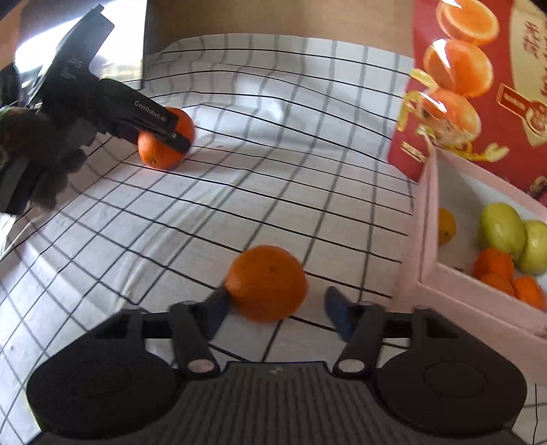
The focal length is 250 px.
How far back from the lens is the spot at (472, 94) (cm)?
Roughly 19.2 centimeters from the viewpoint.

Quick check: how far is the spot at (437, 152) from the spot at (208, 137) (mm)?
Just about 313 millimeters.

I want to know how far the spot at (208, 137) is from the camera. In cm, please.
Roughly 35.6 centimeters.

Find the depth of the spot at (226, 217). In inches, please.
Roughly 9.0 inches from the viewpoint.

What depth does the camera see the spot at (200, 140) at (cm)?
That's 35.5 centimeters.

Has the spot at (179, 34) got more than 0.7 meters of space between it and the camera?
no

